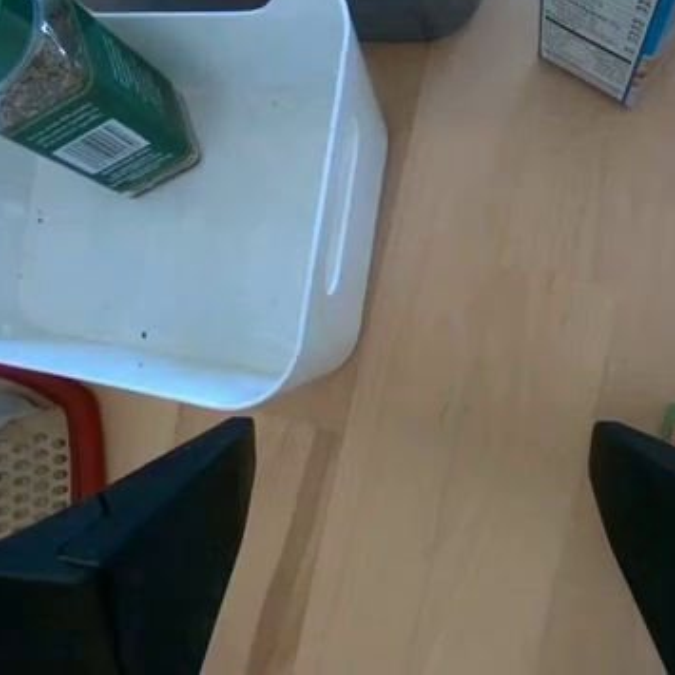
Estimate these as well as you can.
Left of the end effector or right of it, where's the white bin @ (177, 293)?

Left

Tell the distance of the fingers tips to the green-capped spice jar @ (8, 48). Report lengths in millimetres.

177 millimetres

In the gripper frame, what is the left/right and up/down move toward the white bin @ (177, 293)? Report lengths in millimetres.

Left: 95 millimetres / down: 21 millimetres

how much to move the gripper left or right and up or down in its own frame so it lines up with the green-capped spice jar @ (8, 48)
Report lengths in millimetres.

Left: 119 millimetres / up: 75 millimetres

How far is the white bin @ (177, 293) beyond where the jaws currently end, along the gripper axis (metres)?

0.173 metres

